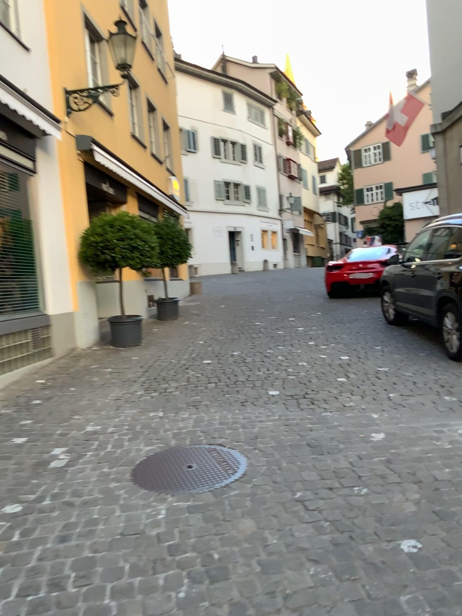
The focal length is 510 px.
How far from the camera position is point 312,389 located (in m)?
4.78

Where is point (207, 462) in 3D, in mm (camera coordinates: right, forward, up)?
(-147, 3256, -1029)

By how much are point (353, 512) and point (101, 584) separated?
1248 millimetres

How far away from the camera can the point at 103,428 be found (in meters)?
4.04

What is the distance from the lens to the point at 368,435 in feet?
11.8

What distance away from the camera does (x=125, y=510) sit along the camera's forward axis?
8.87 ft

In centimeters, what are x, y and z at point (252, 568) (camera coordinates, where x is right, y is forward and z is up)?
(10, 214, -112)

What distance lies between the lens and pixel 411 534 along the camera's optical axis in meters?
2.35

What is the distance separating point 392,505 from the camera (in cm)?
262

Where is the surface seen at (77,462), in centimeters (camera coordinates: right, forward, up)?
(-103, 341, -108)

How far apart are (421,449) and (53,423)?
9.42 ft

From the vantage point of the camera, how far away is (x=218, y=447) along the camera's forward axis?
3.49 metres

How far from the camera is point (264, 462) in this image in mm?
3219

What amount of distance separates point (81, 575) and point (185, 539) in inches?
18.8

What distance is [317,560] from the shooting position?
2.17 metres
